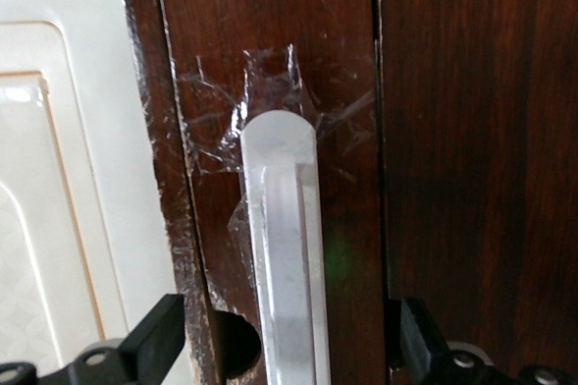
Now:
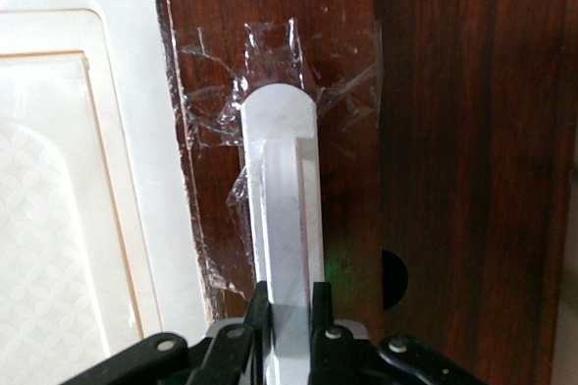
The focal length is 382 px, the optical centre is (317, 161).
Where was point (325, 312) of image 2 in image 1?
on the gripper
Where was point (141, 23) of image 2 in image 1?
[111, 37]
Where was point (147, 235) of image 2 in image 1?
[122, 285]
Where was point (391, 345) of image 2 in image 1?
on the gripper
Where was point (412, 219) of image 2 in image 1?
[434, 264]
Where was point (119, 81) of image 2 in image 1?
[85, 106]
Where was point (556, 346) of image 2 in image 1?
out of view
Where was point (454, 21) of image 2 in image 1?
[485, 34]
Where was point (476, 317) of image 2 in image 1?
[505, 372]
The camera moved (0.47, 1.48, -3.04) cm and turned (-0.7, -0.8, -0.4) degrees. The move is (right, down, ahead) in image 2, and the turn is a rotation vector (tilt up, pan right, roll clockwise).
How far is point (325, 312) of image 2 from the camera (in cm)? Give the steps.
Match in image 1: it moves with the camera, so can't triangulate
Depth by eye ≈ 13.1 cm
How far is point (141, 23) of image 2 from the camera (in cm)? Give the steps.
Match in image 1: (111, 37)
Lens distortion: small
Without the rotation = (111, 37) rotated by (0.7, 0.8, 0.4) degrees = (118, 31)
Parallax in x = 118 - 141 = -23 px
Pixels from centre = 118 - 317 = -199 px
Depth = (focal length * move right - pixels from centre * move ahead) / parallax = (382 * 0.47 - (-199) * (-3.04)) / (-23) = (179.54 - 604.96) / (-23) = -425.42 / (-23) = 18.5 cm
